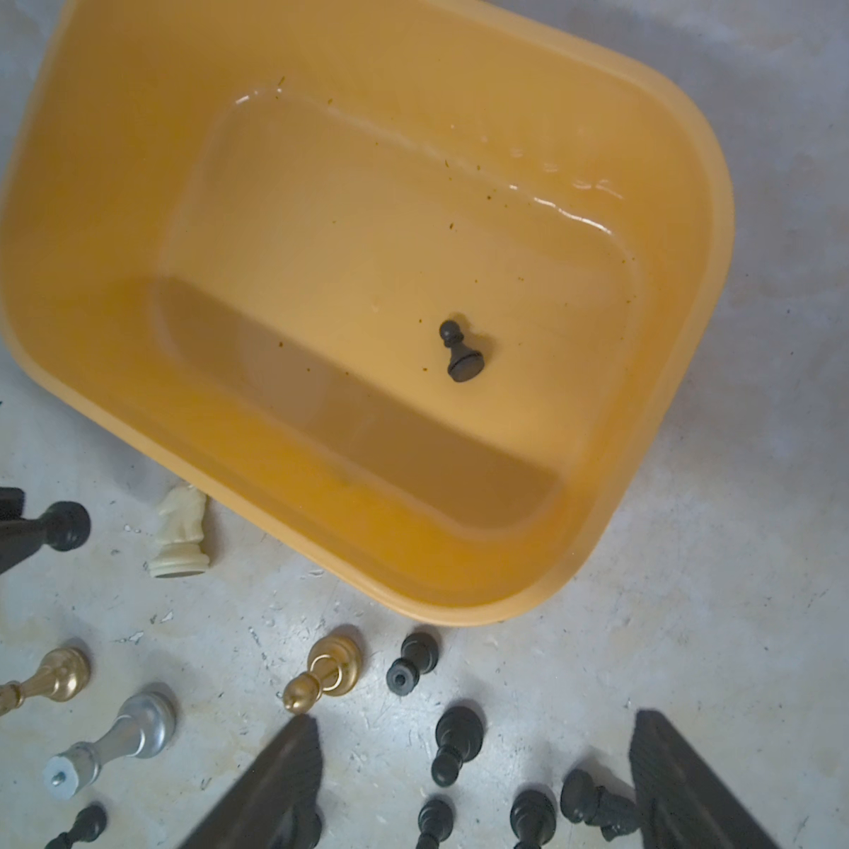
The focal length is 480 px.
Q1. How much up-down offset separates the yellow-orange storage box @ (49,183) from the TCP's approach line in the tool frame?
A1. Up 90 millimeters.

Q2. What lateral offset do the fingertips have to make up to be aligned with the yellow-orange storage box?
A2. Left 166 millimeters.

